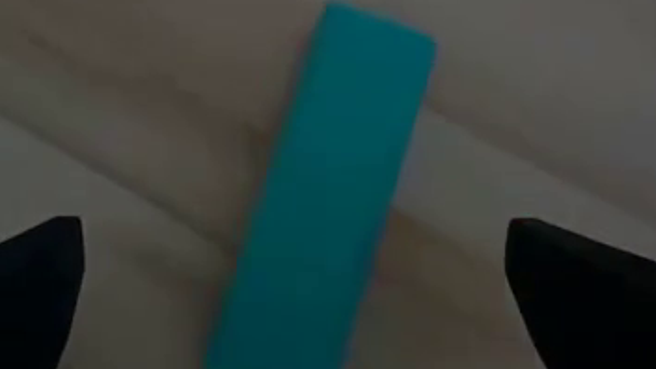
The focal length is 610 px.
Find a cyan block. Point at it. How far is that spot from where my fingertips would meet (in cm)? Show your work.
Where the fingertips would meet: at (299, 237), depth ≈ 10.9 cm
Cyan block: at (323, 202), depth ≈ 11.5 cm
Ahead = object depth − fingertip depth = 11.5 − 10.9 = 0.6 cm
Right of the fingertips ≈ 0.5 cm
Down from the fingertips ≈ -0.6 cm
Total distance = √(ahead² + right² + down²) = √(0.6² + 0.5² + (-0.6)²) = 1.0 cm
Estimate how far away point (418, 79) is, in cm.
11.9
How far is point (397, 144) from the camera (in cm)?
11.7
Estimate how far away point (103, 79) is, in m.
0.131
